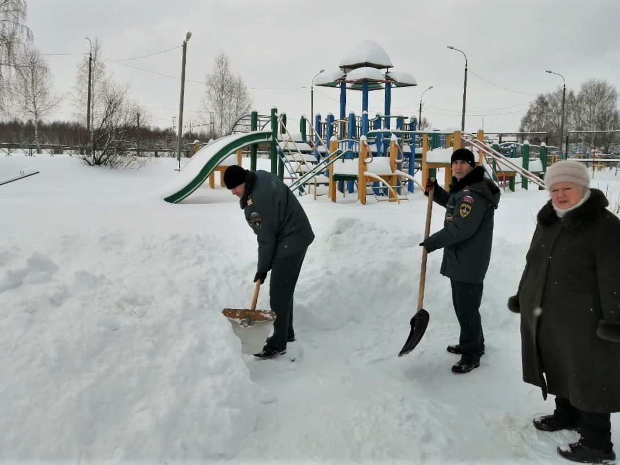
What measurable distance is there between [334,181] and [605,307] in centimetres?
948

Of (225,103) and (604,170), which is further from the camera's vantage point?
(225,103)

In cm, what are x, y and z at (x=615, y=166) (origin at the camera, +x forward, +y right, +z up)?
(2656, 1622, 351)

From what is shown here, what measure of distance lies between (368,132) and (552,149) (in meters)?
16.1

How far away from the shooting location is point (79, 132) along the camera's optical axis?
3115 centimetres

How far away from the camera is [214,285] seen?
14.9 feet

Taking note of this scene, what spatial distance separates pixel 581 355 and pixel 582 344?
0.17 feet

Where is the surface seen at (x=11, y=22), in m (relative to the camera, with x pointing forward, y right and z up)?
(14.94, -9.01, 6.34)

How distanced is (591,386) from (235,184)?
2509 mm

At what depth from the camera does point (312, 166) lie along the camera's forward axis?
44.2 feet

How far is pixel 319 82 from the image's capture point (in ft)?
53.3

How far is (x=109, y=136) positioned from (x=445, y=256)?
17.8m

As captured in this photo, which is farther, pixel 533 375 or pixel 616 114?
pixel 616 114

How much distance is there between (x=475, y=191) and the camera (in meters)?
3.45

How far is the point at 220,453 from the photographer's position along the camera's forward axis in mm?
2590

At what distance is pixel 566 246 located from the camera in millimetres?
2500

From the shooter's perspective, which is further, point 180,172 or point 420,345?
point 180,172

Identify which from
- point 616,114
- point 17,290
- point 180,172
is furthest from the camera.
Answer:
point 616,114

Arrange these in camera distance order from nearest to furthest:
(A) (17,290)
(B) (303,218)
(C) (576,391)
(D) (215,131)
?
(C) (576,391), (A) (17,290), (B) (303,218), (D) (215,131)

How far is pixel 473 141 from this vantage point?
12.9 metres

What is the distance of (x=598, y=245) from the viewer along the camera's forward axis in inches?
93.4

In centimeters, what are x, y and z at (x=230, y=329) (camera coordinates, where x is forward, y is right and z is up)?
(347, -55, -68)

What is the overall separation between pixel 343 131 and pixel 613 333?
1423 cm
